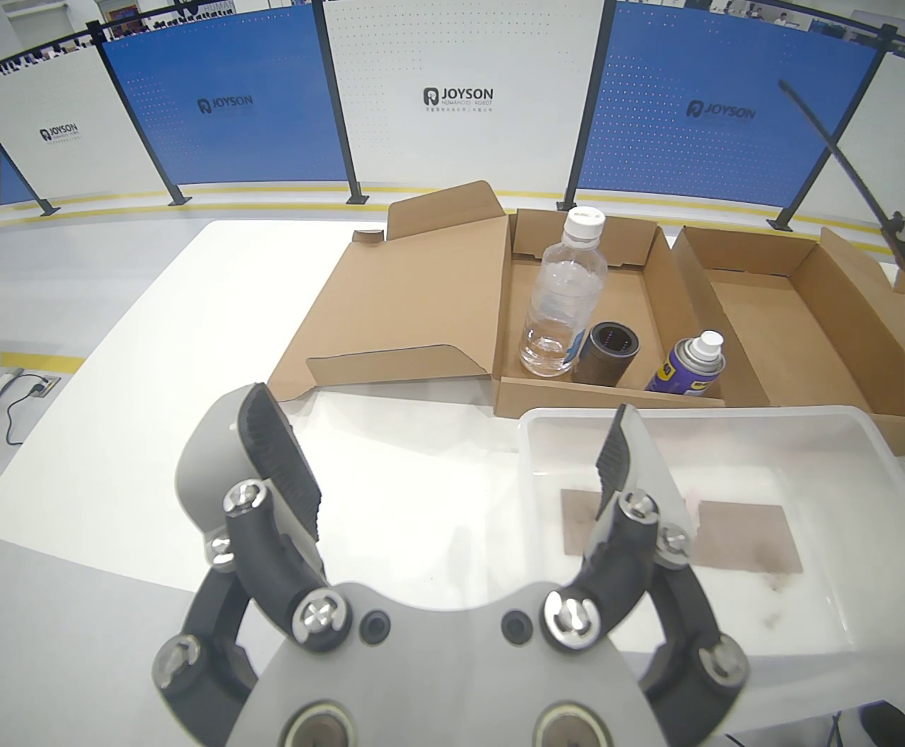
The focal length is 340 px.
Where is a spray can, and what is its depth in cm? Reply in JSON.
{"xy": [689, 368], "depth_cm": 28.8}
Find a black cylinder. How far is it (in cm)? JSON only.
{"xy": [610, 350], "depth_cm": 33.1}
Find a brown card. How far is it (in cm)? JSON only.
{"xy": [742, 537], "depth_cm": 29.0}
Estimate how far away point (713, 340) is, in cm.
27.8
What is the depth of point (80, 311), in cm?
183.0
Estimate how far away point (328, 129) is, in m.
2.107
